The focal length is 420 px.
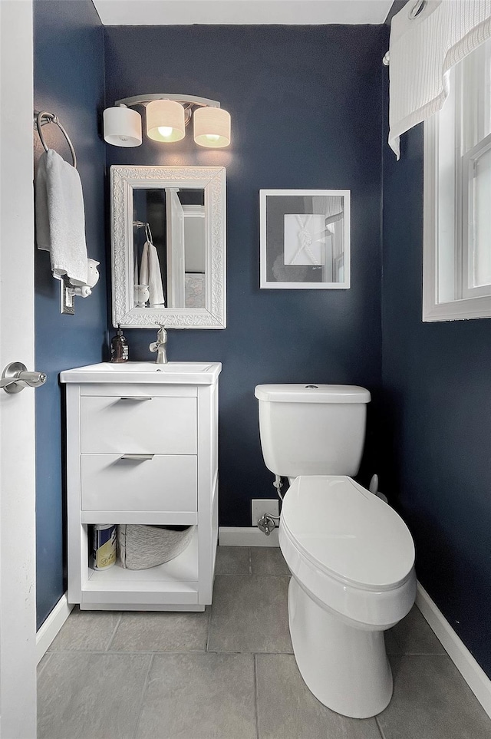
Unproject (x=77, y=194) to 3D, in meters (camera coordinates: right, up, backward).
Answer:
(-0.55, 0.57, -1.37)

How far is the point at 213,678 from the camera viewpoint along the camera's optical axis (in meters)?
1.19

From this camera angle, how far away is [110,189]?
1.88m

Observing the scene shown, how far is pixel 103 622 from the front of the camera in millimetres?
1426

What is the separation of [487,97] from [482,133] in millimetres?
91

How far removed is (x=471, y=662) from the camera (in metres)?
1.17

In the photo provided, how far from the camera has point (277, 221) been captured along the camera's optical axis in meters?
1.88

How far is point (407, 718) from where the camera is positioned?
1.07m

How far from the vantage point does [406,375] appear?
5.45 ft

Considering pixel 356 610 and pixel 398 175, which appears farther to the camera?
pixel 398 175

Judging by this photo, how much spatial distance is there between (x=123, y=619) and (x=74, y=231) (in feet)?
4.31

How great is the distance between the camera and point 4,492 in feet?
2.26

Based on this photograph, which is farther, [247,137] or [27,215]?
[247,137]

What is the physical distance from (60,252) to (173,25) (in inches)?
52.5

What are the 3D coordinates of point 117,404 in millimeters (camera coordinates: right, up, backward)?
(-435, -117, -1431)

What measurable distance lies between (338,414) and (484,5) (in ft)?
4.02

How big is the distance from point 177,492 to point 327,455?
596 mm

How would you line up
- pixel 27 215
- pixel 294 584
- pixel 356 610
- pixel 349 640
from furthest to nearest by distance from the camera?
pixel 294 584 > pixel 349 640 > pixel 356 610 > pixel 27 215

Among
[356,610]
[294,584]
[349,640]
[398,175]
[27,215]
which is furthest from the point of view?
[398,175]

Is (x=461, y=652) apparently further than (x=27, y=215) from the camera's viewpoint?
Yes

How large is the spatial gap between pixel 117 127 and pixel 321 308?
3.78 ft

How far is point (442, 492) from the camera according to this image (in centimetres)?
135

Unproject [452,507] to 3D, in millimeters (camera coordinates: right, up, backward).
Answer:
(630, -421, -1281)
